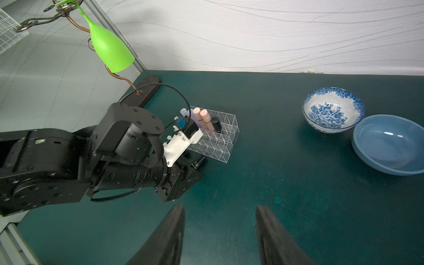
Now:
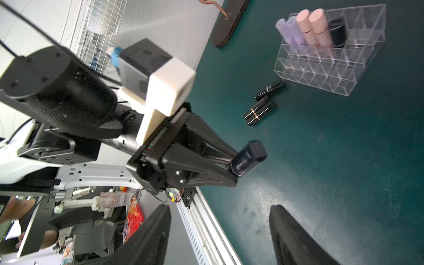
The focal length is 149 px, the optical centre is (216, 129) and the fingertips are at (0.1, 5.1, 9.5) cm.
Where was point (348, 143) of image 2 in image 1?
[231, 195]
